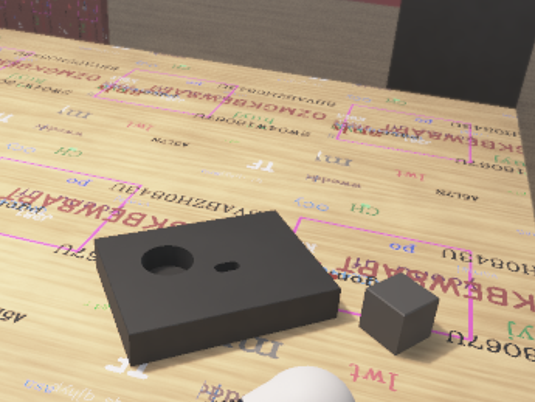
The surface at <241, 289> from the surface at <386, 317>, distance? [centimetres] 9.1 centimetres
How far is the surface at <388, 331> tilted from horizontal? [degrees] 90°
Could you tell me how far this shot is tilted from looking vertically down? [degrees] 61°
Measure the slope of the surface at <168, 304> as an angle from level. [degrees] 0°
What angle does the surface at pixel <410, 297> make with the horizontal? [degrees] 0°
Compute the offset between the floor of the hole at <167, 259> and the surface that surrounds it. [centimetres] 1.7 centimetres
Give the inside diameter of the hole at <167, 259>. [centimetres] 3.4 centimetres
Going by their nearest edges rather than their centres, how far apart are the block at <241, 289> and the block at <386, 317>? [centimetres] 1.5 centimetres
